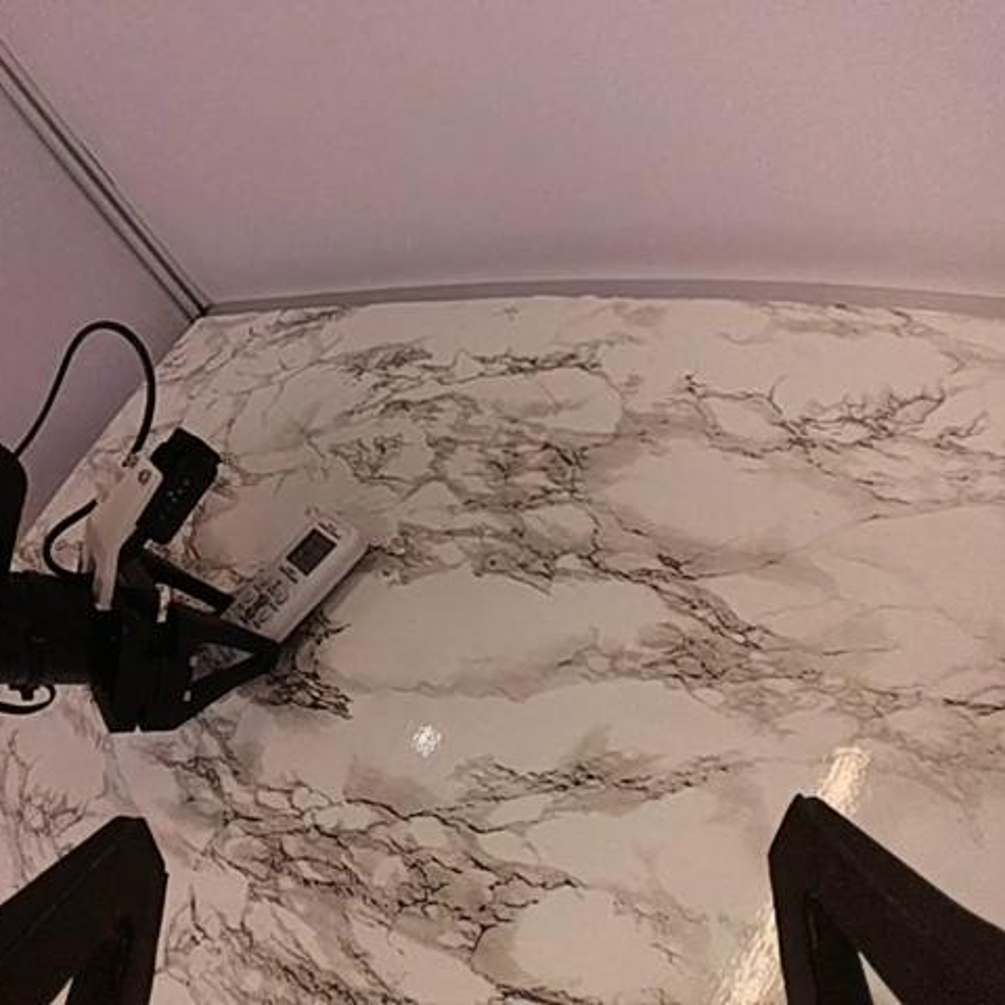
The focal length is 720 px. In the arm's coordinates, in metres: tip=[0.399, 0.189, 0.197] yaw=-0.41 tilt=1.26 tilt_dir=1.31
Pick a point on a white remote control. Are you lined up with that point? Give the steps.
White remote control: at (329, 545)
Where the gripper would land, going straight down: (685, 958)
Gap right in the picture ≈ -0.160 m
Gap up in the picture ≈ 0.239 m
Picture right, in the arm's axes = (cos(yaw), sin(yaw)) = (cos(-0.41), sin(-0.41)) = (0.917, -0.399)
Picture up, in the arm's axes = (-sin(yaw), cos(yaw)) = (0.399, 0.917)
Move = gap right × picture right + gap up × picture up = -0.160 × (0.917, -0.399) + 0.239 × (0.399, 0.917) = (-0.051, 0.283) m
New position = tip + move = (0.399, 0.189) + (-0.051, 0.283) = (0.348, 0.472) m
Distance to move = √((-0.051)² + 0.283²) = 0.288 m
Lined up (within 0.02 m)? 0.288 ≥ 0.02, so no
